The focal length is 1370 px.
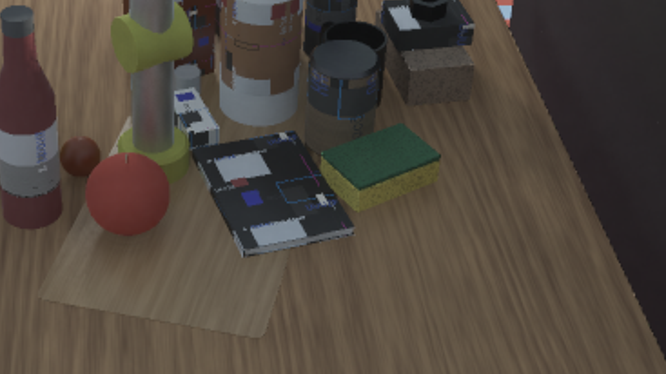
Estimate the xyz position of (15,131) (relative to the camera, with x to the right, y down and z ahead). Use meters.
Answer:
(-0.298, -0.052, 1.273)

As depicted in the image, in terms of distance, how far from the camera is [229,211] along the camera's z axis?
1371 mm

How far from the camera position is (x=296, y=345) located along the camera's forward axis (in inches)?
49.08

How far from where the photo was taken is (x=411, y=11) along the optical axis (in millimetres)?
1560

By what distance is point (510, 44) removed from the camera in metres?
1.674

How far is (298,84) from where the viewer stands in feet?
4.983

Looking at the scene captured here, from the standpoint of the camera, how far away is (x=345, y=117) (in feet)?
4.684

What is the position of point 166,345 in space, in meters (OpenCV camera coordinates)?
(-0.150, 0.142, 1.235)

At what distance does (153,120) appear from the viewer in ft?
4.502

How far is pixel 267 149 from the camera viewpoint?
1456 millimetres
